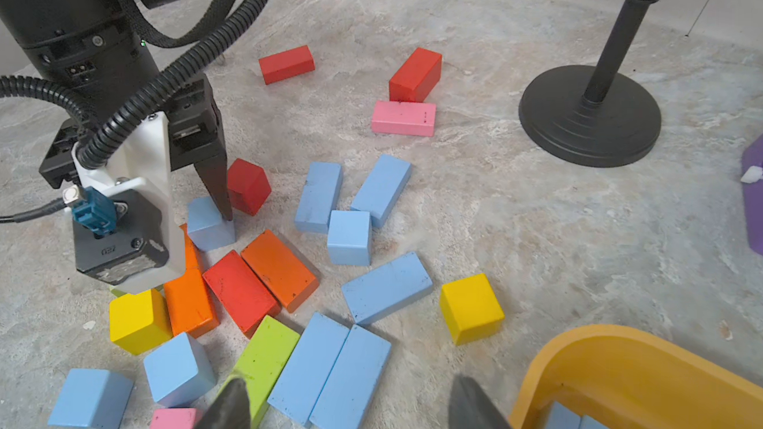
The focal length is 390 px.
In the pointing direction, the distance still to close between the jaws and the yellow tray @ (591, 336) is 3 in.
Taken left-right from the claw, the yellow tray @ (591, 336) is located 5 in right.
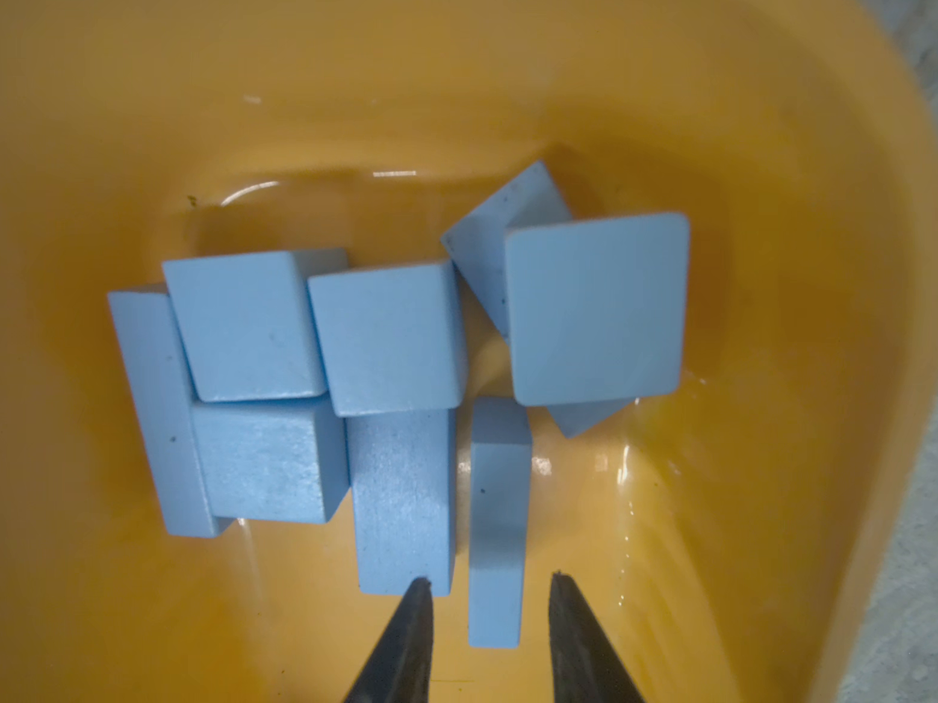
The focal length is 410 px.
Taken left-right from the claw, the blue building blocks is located 1 in left.
